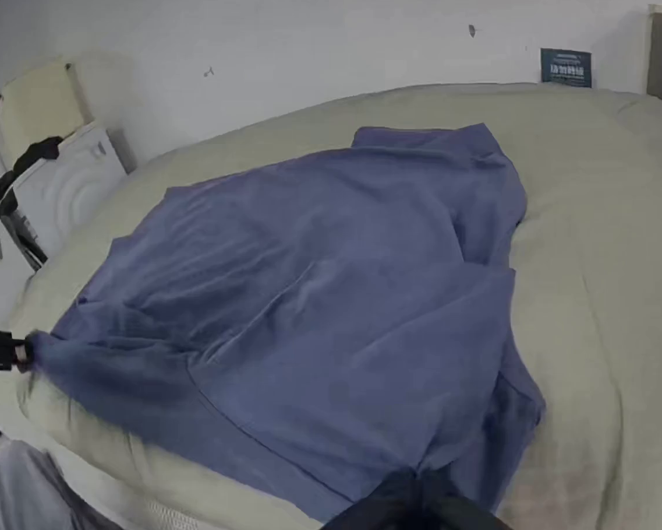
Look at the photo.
Operator: How far into the scene is pixel (x=468, y=198), counting from the camera? Roughly is fine. Say it as you would aloud.
Robot: Thirty-one centimetres.
Operator: How far into the scene is pixel (x=305, y=68), counting from the camera? Roughly is fine. Say it as you would aloud.
Robot: One hundred nine centimetres.
Operator: How far into the scene is pixel (x=619, y=456), counting from the camera? Roughly is fine. Say it as you would aloud.
Robot: Eleven centimetres.
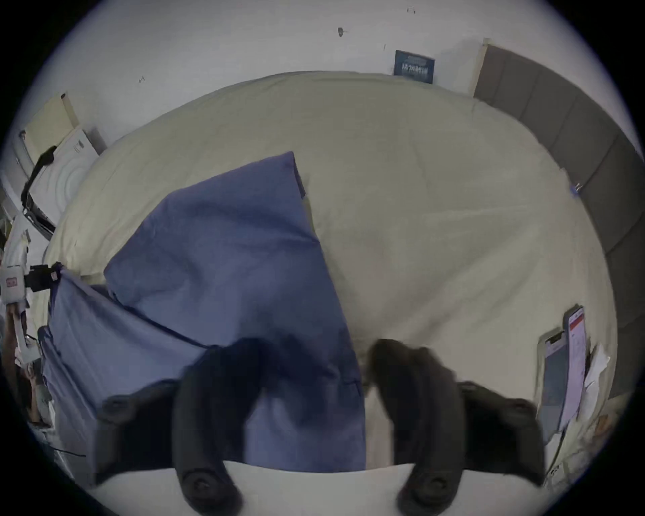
Operator: How far into the scene is pixel (x=446, y=359), counting from the camera? Roughly is fine. Say it as you would aloud.
Robot: Ten centimetres.
Operator: How far into the scene is pixel (x=231, y=197), counting from the camera? Roughly is fine. Say it as you would aloud.
Robot: Fourteen centimetres.
Operator: How far into the scene is pixel (x=471, y=163), counting from the camera? Roughly is fine. Say it as you would aloud.
Robot: Eighteen centimetres.
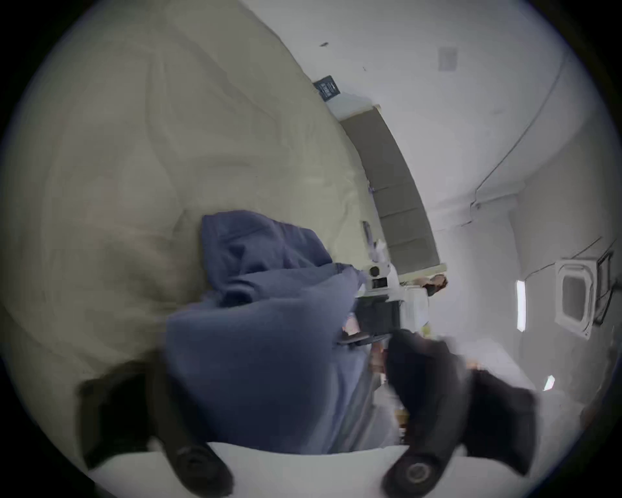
Operator: How far into the scene is pixel (x=458, y=282), counting from the camera? Roughly is fine. Say it as you would aloud.
Robot: Two hundred ninety-nine centimetres.
Operator: How far into the scene is pixel (x=333, y=144), counting from the camera? Roughly is fine. Say it as you would aloud.
Robot: Fifty-three centimetres.
Operator: How far into the scene is pixel (x=343, y=95), counting from the camera? Roughly is fine. Say it as you would aloud.
Robot: Ninety-four centimetres.
